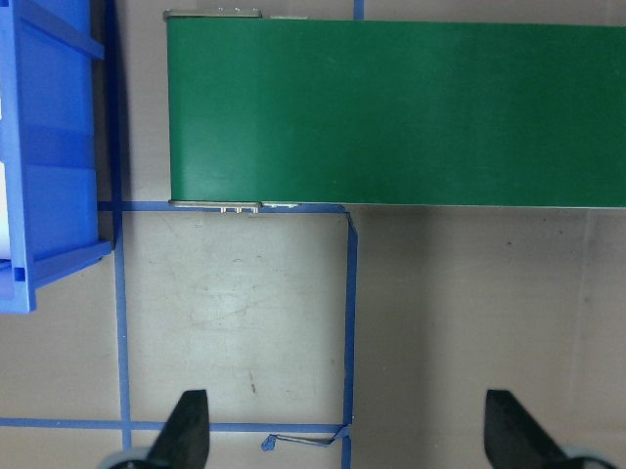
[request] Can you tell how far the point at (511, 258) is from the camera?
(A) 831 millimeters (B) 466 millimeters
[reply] B
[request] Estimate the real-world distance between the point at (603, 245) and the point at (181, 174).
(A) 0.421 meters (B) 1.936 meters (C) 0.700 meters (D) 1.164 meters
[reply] A
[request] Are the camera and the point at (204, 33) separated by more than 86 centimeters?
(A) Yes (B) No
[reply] B
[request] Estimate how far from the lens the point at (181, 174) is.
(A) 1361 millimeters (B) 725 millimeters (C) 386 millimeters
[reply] C
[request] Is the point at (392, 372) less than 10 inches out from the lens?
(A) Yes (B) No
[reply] B
